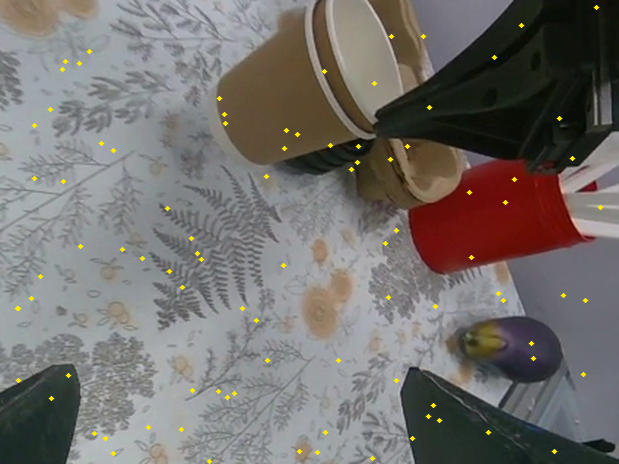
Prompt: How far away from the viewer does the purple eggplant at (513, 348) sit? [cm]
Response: 60.6 centimetres

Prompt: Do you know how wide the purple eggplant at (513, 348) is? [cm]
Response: 6.8 centimetres

